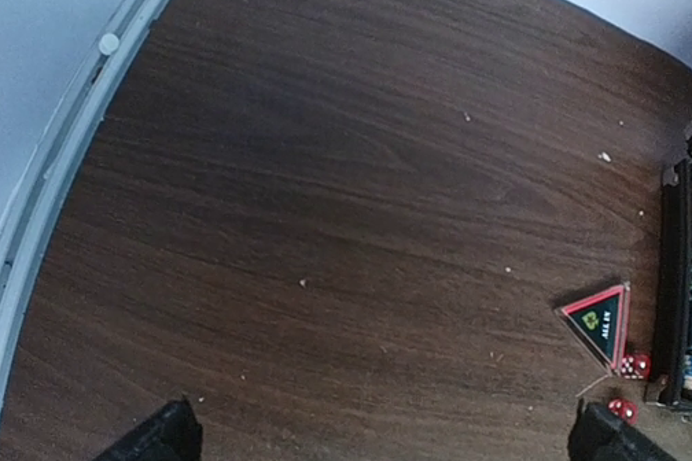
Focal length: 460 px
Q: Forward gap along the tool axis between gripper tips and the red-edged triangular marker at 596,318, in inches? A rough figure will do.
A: It's 7 in.
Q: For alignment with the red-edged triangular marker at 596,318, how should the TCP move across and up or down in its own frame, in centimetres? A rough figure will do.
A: The alignment correction needed for the red-edged triangular marker at 596,318 in the gripper frame is 15 cm right and 11 cm down.
